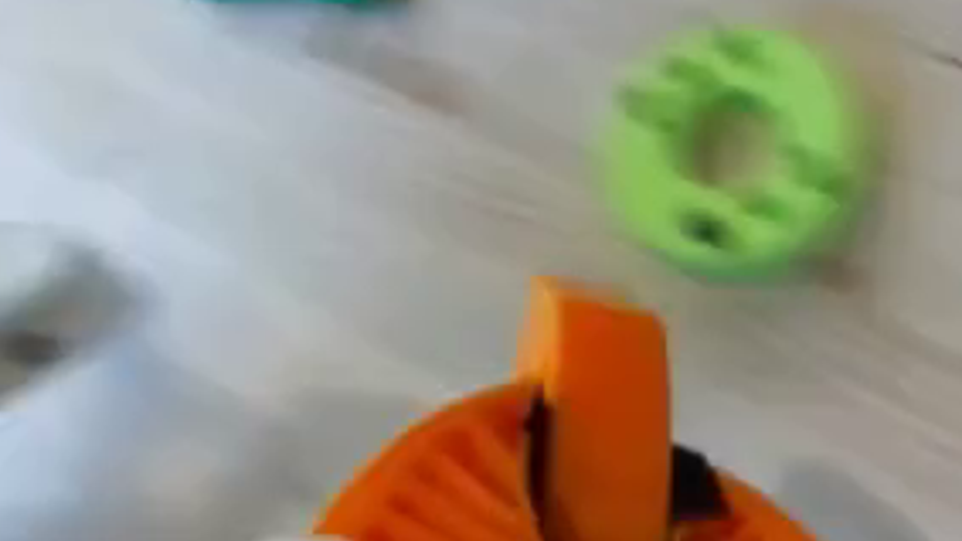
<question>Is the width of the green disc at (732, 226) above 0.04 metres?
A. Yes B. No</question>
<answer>A</answer>
